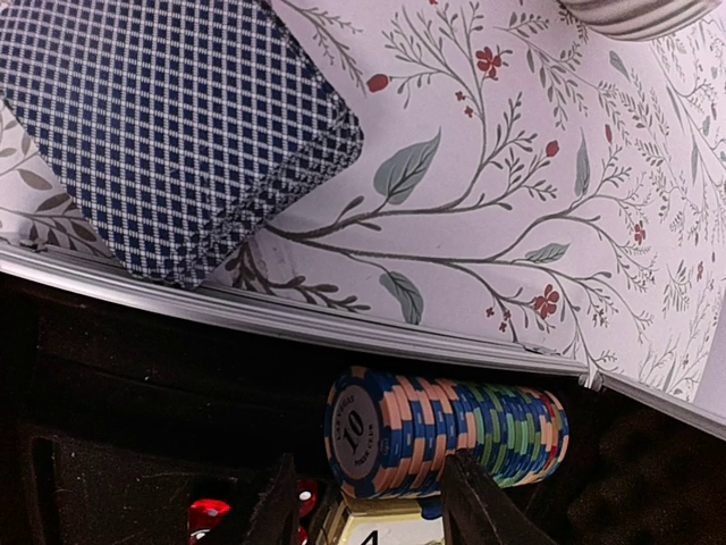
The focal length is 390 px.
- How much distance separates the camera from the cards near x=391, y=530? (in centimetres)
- roughly 11.0 cm
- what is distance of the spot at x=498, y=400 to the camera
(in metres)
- roughly 0.113 m
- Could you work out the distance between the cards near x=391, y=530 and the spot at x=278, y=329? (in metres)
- roughly 0.084 m
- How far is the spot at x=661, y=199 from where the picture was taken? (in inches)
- roughly 7.6 in
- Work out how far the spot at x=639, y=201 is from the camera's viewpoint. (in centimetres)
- roughly 18.2 cm
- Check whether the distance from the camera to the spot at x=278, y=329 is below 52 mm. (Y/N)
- N
